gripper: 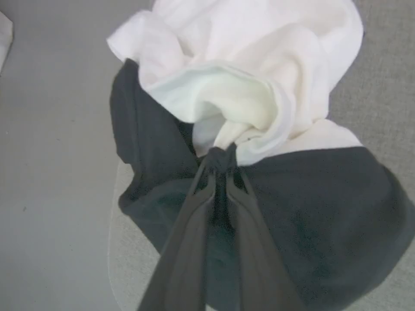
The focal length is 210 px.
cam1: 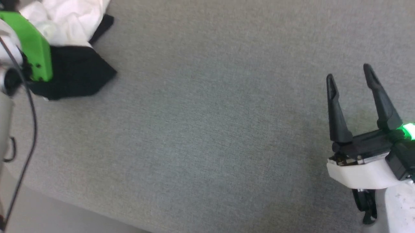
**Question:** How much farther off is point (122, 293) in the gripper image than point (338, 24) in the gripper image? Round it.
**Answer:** From the camera, point (122, 293) in the gripper image is more distant than point (338, 24) in the gripper image by 4 in.

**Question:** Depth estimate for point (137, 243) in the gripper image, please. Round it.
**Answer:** Point (137, 243) in the gripper image sits 9 in from the camera.

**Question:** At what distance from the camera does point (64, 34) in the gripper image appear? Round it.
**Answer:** By my estimate, point (64, 34) in the gripper image is 30 in from the camera.

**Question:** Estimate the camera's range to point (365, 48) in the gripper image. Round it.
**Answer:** In camera coordinates, point (365, 48) in the gripper image has a depth of 6 in.

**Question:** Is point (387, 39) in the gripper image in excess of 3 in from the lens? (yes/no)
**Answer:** yes

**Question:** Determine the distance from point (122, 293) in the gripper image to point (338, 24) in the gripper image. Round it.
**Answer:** The 3D distance between point (122, 293) in the gripper image and point (338, 24) in the gripper image comes to 13 in.

